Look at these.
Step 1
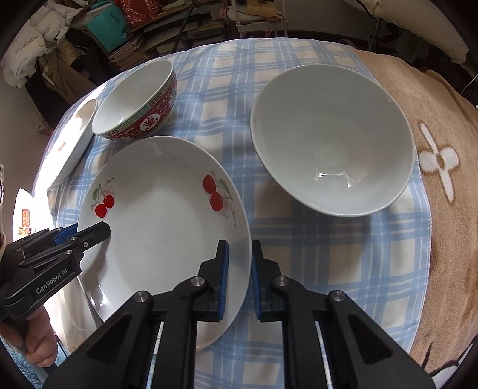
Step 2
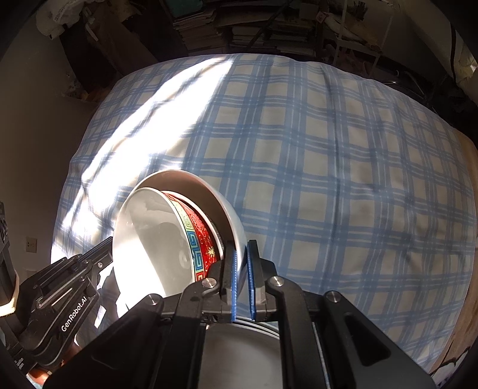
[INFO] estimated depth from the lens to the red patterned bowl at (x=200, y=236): 4.3 in
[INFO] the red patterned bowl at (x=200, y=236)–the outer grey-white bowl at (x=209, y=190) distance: 1.3 in
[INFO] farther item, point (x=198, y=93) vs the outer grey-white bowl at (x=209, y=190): Point (x=198, y=93)
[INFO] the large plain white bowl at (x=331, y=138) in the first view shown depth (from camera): 4.8 in
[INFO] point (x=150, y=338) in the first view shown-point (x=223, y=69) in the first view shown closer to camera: Point (x=150, y=338) in the first view shown
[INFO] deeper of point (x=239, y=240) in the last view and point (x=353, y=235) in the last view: Point (x=353, y=235) in the last view
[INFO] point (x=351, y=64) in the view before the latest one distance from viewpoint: 6.7 in
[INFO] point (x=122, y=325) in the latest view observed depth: 1.9 in
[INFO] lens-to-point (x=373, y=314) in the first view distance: 3.8 in
